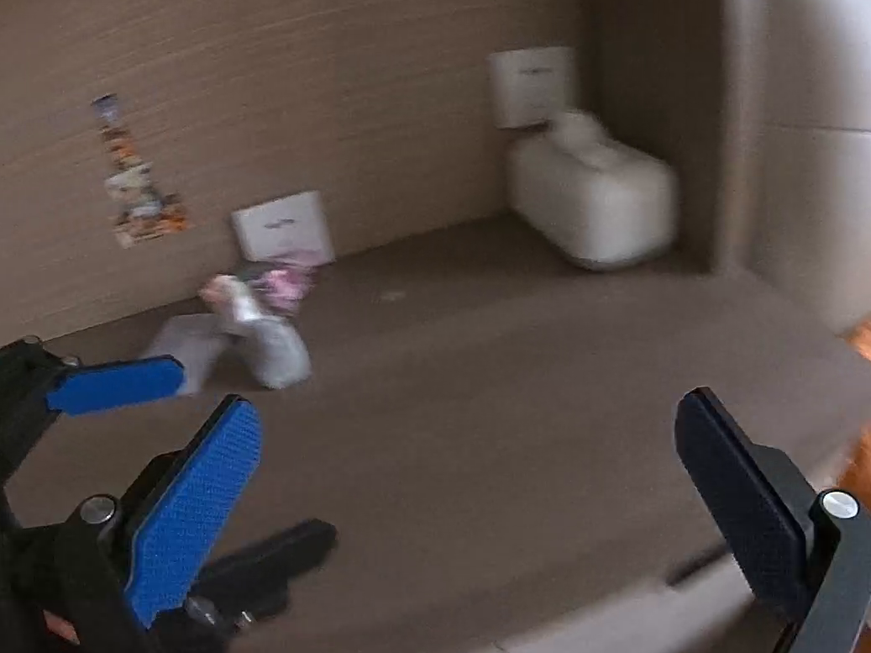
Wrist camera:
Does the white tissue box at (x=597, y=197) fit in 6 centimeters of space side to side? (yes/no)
No
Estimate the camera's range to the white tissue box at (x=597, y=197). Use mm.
Maybe 427 millimeters.
